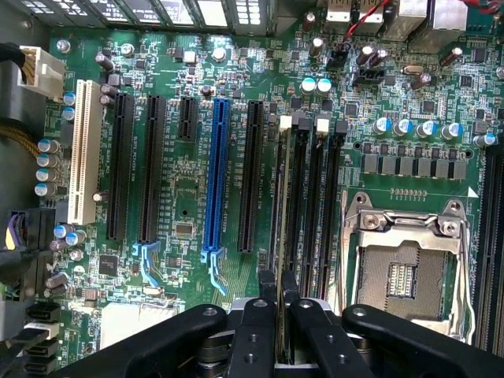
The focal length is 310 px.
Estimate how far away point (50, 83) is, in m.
0.182
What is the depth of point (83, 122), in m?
0.181
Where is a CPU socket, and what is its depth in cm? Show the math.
Location: (402, 272)
Edges: (338, 261), (468, 270)
Size in the image = √((468 - 338)² + (270 - 261)²) = 130 px
Actual size ≈ 7.7 cm
Distance = focal length · actual size / size in the image = 310 · 7.7 / 130 = 18.4 cm
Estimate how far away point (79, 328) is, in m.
0.197
